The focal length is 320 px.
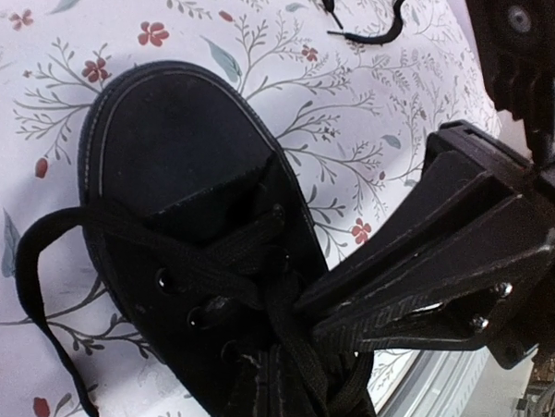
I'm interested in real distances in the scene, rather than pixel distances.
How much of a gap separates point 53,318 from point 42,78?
101 mm

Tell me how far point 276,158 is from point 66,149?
0.087m

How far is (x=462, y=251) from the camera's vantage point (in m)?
0.079

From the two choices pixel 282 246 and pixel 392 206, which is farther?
pixel 392 206

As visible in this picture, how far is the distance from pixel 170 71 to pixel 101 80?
5.4cm

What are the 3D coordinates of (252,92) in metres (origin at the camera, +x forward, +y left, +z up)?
(0.163, 0.013, 0.063)

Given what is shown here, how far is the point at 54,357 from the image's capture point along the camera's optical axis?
95 millimetres

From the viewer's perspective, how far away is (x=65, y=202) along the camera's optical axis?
0.106 meters

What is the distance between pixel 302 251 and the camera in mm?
126

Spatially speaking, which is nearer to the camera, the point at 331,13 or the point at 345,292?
the point at 345,292

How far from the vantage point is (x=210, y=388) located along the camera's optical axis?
0.302ft

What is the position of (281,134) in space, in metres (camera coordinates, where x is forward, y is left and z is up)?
(0.171, -0.002, 0.041)

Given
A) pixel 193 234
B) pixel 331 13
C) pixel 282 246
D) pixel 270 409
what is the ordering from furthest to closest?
1. pixel 331 13
2. pixel 282 246
3. pixel 193 234
4. pixel 270 409

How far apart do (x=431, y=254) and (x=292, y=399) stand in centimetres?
5.5

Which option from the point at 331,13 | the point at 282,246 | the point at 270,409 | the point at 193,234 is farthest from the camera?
the point at 331,13

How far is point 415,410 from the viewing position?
0.742 ft

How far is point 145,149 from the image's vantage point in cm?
8.4

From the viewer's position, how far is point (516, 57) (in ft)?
0.213

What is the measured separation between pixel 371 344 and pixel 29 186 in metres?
0.138

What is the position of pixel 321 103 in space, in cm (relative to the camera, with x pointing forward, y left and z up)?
(19.3, -2.9, 6.7)

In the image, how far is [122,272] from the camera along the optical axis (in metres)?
0.083

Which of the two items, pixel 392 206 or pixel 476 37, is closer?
pixel 476 37
